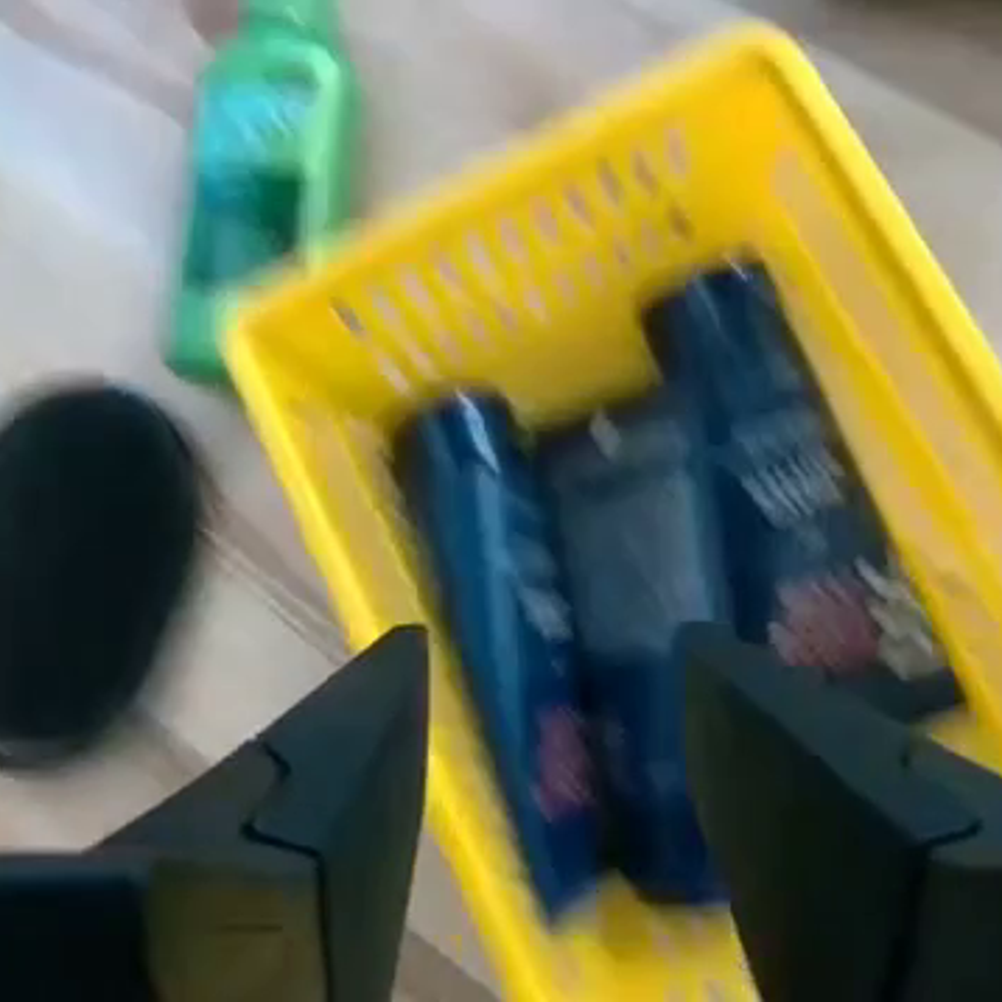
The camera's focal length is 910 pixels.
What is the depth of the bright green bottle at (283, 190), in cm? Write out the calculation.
Actual size ≈ 3.4 cm
Opposite edges: (195, 180), (348, 198)
Apparent size = sqrt((348 - 195)^2 + (198 - 180)^2) = 154 px
Distance = focal length * actual size / apparent size = 910 * 3.4 / 154 = 20.1 cm
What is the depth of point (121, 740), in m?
0.219
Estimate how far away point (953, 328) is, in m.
0.142
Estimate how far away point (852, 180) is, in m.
0.150
